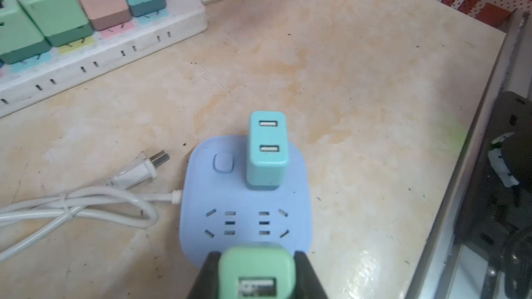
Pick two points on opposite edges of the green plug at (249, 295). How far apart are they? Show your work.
Physical span ≈ 2.3 cm
Endpoints: (218, 295), (293, 295)
Span in the image = 293 - 218 = 75 px
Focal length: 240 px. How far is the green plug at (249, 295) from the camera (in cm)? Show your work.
Depth = focal length × physical span / span in the image = 240 × 2.3 / 75 = 7.4 cm
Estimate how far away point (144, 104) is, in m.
0.250
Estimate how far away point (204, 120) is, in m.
0.245
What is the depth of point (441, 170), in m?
0.235
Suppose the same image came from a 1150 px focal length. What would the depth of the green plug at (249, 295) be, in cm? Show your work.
Depth = focal length × physical span / span in the image = 1150 × 2.3 / 75 = 35.3 cm
